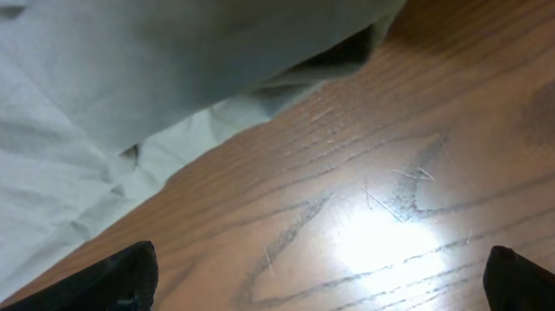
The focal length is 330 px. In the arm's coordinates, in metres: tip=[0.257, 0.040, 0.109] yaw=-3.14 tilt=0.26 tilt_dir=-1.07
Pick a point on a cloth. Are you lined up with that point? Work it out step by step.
Cloth: pixel (155, 56)
Where the gripper would land: (345, 165)
Error right in the picture ≈ -0.075 m
Error up in the picture ≈ 0.063 m
Picture right, in the arm's axes = (cos(yaw), sin(yaw)) = (cos(-3.14), sin(-3.14)) = (-1.000, -0.002)
Picture up, in the arm's axes = (-sin(yaw), cos(yaw)) = (0.002, -1.000)
Move = error right * picture right + error up * picture up = -0.075 * (-1.000, -0.002) + 0.063 * (0.002, -1.000) = (0.075, -0.063) m
Goal = tip + move = (0.257, 0.040) + (0.075, -0.063) = (0.332, -0.023) m
Length of the move = sqrt(0.075^2 + (-0.063)^2) = 0.098 m
Lined up (within 0.02 m)? 0.098 >= 0.02, so no
